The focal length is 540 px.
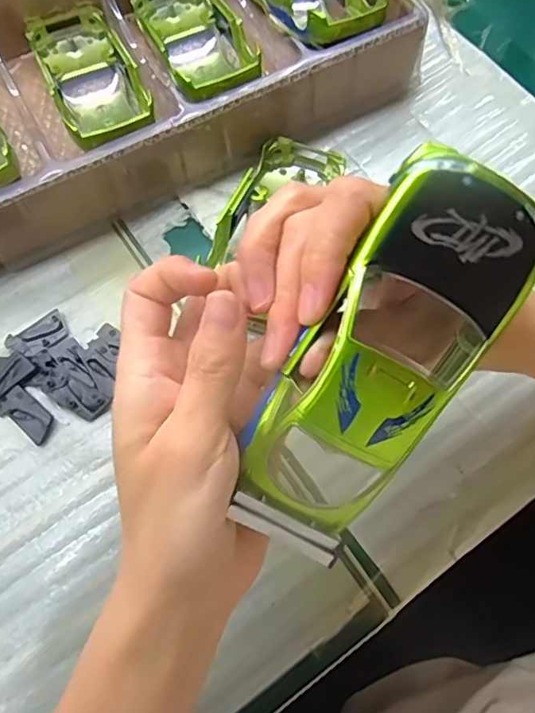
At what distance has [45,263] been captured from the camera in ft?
1.060

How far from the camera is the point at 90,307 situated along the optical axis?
1.026 ft

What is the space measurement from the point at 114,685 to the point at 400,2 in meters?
0.390

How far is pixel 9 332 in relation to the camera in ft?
0.997

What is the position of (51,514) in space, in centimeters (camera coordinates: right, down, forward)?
(-10.9, 8.0, 27.4)

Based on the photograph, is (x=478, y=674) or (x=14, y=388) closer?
(x=14, y=388)

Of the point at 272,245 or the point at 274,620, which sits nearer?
the point at 272,245

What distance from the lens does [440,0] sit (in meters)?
0.388

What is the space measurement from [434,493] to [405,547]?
0.032 m

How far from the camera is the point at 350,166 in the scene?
34.5cm

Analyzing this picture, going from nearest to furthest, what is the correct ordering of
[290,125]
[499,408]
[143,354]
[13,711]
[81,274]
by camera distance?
[143,354] < [13,711] < [499,408] < [81,274] < [290,125]

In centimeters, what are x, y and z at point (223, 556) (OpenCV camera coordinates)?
(-1.4, 6.6, 18.0)

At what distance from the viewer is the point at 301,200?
0.586ft

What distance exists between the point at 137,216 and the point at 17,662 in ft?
0.804

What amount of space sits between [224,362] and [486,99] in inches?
11.99

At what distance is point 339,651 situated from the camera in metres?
0.263

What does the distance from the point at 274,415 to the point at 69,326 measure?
7.20 inches

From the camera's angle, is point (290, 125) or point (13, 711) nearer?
point (13, 711)

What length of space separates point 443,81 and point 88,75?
24.1cm

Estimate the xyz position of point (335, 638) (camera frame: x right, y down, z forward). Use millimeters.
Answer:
(33, 136, 264)

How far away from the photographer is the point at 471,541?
0.898 feet

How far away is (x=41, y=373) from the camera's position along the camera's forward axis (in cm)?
29.2

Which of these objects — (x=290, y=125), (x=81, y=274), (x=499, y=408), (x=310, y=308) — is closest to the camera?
(x=310, y=308)
